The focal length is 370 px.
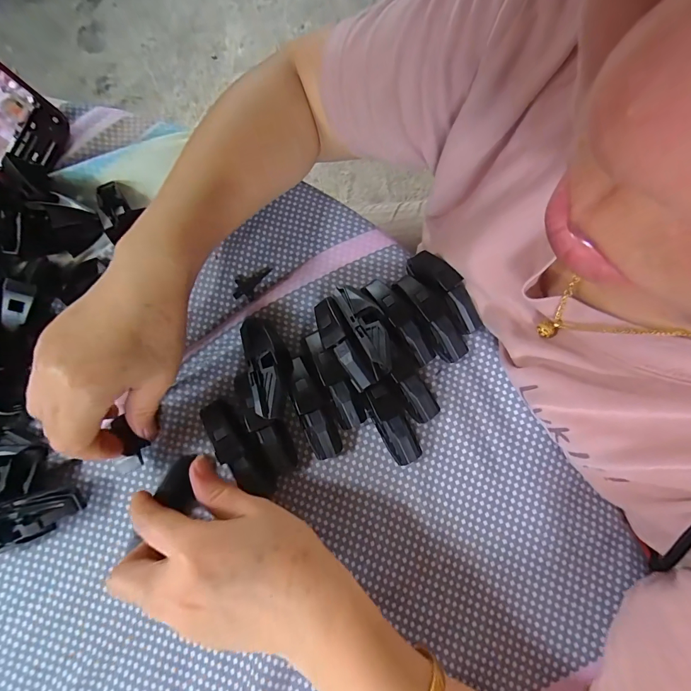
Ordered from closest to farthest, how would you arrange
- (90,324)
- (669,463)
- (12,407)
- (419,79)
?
(669,463)
(90,324)
(419,79)
(12,407)

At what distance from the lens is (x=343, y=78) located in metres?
0.26

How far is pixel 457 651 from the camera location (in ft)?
0.77

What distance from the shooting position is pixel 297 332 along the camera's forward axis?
28.1 cm

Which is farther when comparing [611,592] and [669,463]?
[611,592]

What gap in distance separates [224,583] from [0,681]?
0.590ft

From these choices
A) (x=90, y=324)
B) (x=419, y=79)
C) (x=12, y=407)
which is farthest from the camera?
(x=12, y=407)

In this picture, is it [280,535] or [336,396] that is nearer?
[280,535]

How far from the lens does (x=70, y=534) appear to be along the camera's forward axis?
24.5 cm

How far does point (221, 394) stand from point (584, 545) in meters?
0.27

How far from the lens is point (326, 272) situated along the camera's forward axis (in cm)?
29.0

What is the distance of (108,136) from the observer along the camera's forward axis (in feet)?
1.04

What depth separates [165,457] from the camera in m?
0.26

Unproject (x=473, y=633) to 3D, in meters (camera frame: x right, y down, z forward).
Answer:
(0.082, 0.184, 0.238)

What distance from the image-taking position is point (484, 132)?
0.22 m

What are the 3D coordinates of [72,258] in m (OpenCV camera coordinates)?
(-0.212, -0.067, 0.290)

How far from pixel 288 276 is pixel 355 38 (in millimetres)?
164

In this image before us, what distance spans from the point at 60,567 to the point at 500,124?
0.38 meters

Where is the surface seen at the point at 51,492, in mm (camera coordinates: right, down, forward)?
(-187, 94, 237)

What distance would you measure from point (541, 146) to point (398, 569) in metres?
0.27

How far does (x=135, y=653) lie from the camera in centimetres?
23.2

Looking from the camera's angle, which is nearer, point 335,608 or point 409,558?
point 335,608

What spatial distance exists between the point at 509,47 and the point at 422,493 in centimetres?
26.0
